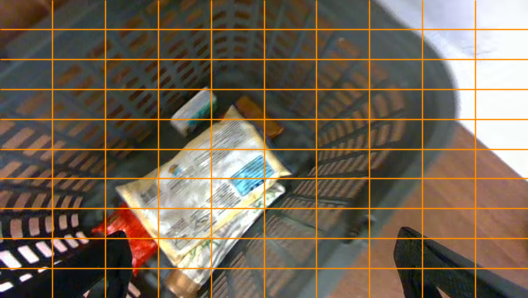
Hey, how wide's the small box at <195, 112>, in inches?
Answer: 1.5 inches
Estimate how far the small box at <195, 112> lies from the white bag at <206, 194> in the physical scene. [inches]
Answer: 4.9 inches
